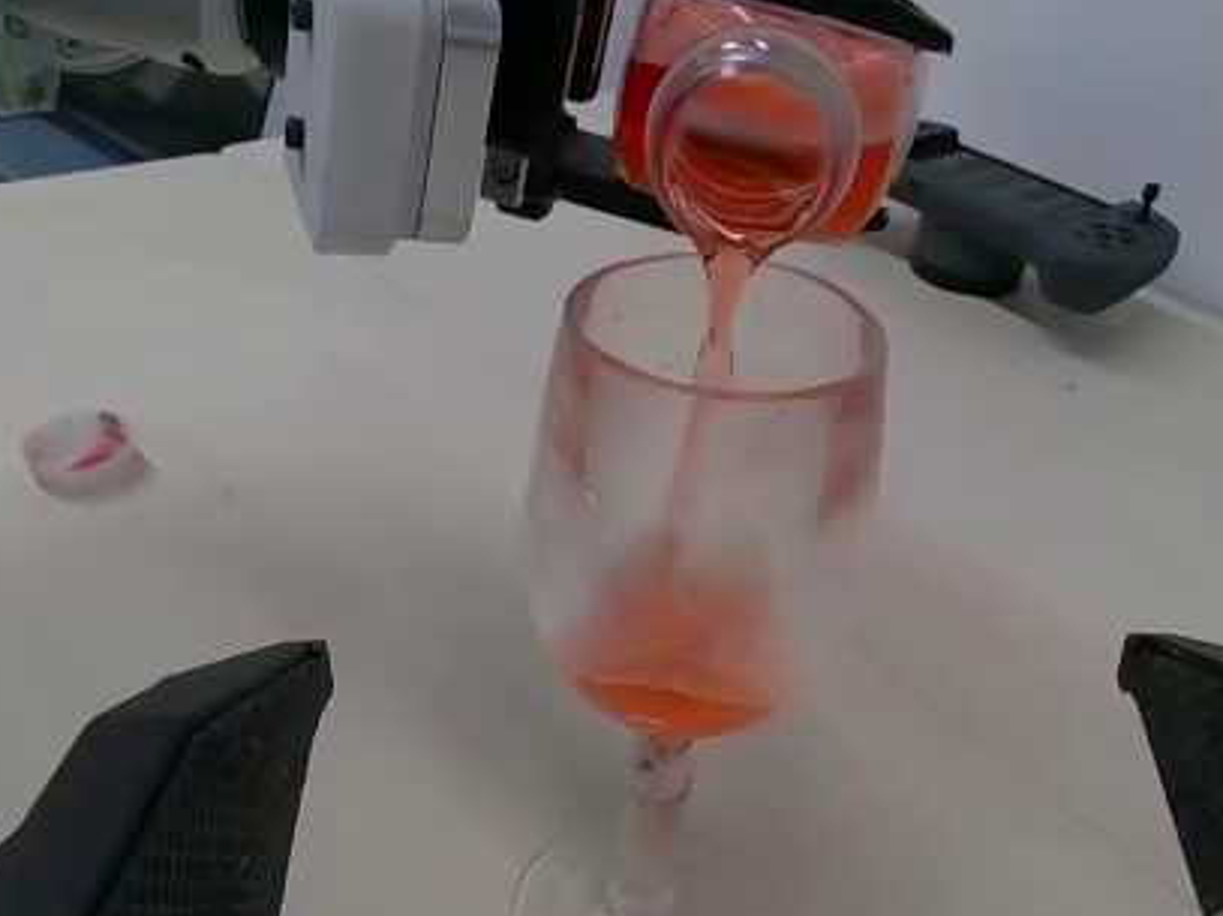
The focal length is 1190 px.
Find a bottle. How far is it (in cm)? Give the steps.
Pixel: (767, 118)
Edges: (622, 85), (893, 176)
Apparent size = √((893 − 622)² + (176 − 85)²) = 286 px
True size ≈ 5.3 cm
Distance = focal length × true size / apparent size = 1190 × 5.3 / 286 = 22.1 cm
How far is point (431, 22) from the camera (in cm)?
17.4
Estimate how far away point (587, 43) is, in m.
0.224
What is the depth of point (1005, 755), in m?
0.367
